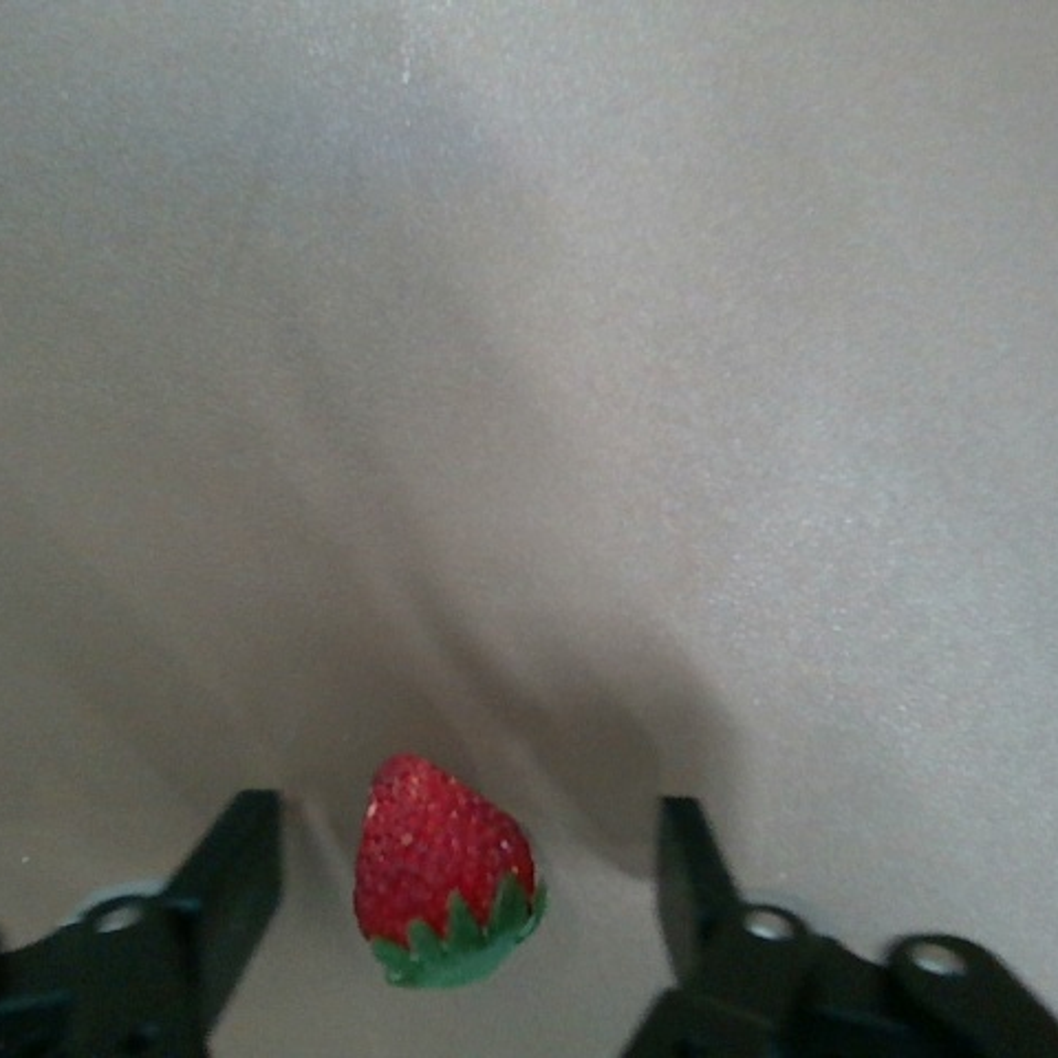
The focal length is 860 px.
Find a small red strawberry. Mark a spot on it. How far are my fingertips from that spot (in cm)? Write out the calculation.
Where the fingertips would meet: at (469, 861), depth ≈ 16.4 cm
Small red strawberry: at (450, 898), depth ≈ 13.0 cm
Ahead = object depth - fingertip depth = 13.0 - 16.4 = -3.4 cm
Right of the fingertips ≈ -0.1 cm
Down from the fingertips ≈ -0.7 cm
Total distance = √(ahead² + right² + down²) = √((-3.4)² + (-0.1)² + (-0.7)²) = 3.5 cm
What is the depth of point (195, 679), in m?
0.15
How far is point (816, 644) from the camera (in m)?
0.14
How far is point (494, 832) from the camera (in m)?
0.14
